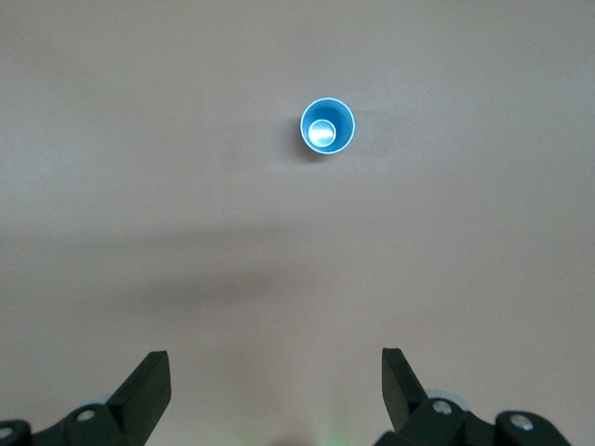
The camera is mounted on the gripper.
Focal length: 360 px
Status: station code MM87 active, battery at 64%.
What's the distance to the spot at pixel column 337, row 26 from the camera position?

approx. 0.599 m

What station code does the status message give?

The station code is MM87.

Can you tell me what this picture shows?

It shows a lone round container on a plain pale surface, seen from above, with two gripper fingers reaching in from the bottom edge.

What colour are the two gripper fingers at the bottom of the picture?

The gripper fingers are black.

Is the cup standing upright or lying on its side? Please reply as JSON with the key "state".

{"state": "upright"}

